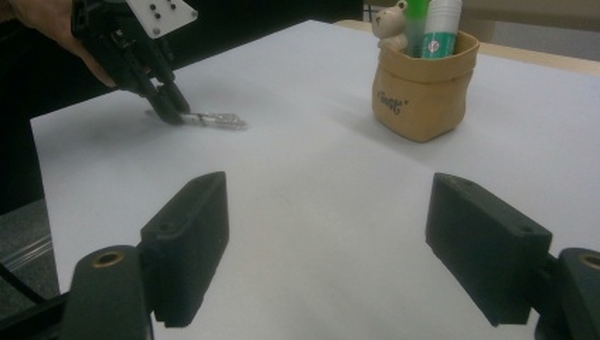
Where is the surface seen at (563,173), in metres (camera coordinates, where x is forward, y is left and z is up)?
(0.229, -0.199, -0.002)

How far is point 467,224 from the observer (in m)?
0.081

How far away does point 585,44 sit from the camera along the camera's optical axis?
124.5 centimetres

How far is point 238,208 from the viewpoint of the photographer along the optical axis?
24.4cm

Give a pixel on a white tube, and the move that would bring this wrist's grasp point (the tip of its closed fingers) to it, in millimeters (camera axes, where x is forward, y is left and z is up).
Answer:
(442, 23), offset (134, -107, 127)

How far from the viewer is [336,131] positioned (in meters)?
0.308

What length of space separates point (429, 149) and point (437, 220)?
193 millimetres

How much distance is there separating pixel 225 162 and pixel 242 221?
7.9 centimetres

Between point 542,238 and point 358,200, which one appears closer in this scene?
point 542,238

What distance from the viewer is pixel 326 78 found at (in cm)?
39.9

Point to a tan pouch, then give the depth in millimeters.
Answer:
(423,88), 242 millimeters

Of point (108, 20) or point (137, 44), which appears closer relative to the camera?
point (108, 20)

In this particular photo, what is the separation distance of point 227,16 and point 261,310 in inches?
36.28

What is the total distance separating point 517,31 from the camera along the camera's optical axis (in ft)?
4.459

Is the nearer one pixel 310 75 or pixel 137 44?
pixel 137 44

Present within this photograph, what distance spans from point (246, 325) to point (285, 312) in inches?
0.89

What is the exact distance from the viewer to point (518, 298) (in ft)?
0.230

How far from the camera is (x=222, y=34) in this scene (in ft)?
3.013

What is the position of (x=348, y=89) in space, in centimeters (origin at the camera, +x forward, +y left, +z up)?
(36.9, -6.0, 9.7)
